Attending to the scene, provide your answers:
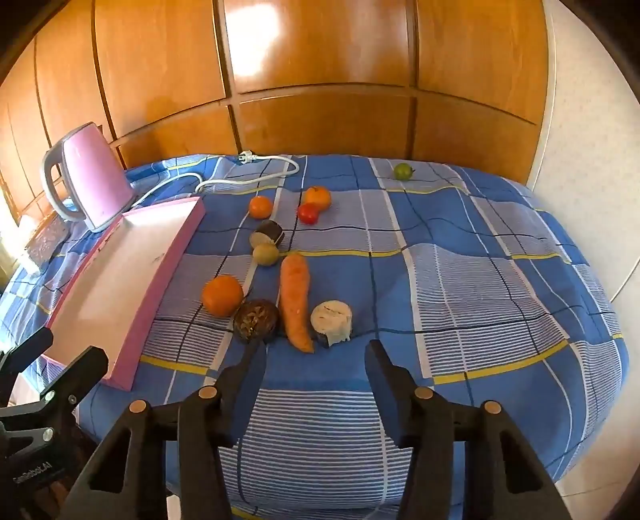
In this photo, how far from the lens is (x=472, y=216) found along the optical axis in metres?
0.320

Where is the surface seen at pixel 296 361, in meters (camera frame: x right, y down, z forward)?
(-0.015, 0.066, 0.189)

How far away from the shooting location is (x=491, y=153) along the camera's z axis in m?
0.438

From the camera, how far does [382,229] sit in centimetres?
30.6

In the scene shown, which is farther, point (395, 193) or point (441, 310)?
point (395, 193)

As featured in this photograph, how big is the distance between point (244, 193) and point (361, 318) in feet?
0.977

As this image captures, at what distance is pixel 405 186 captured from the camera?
0.385m

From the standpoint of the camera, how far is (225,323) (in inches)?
8.59

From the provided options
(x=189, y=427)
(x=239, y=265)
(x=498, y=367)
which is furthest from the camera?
(x=239, y=265)

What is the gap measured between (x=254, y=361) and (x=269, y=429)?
88 mm

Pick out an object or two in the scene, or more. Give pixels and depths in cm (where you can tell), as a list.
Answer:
- lime (403, 171): 38.6 cm
- tomato (307, 213): 31.3 cm
- blue checked cloth (460, 280): 23.8 cm
- kiwi (266, 254): 26.1 cm
- wood-panelled wall (320, 60)
- carrot (295, 300): 21.1 cm

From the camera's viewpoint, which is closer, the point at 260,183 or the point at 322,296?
the point at 322,296

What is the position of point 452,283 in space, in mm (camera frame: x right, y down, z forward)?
(147, 4, 235)

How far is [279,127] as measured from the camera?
463 mm

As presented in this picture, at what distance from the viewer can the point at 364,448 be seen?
0.447ft

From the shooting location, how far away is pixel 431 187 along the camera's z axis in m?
0.377

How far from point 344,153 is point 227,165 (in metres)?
0.264

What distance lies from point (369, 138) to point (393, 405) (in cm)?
54.0
